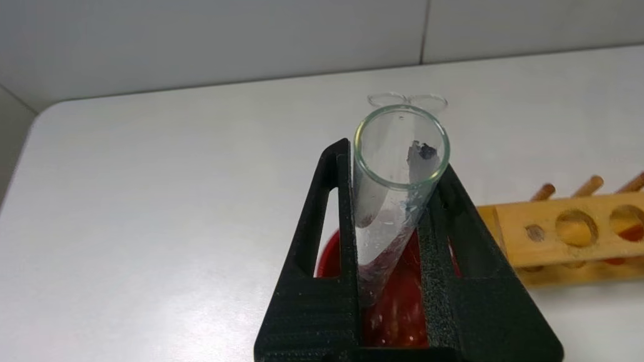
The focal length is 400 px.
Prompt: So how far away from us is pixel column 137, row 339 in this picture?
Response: 309 millimeters

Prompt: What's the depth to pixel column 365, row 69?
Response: 392 millimeters

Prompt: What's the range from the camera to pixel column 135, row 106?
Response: 410 millimeters

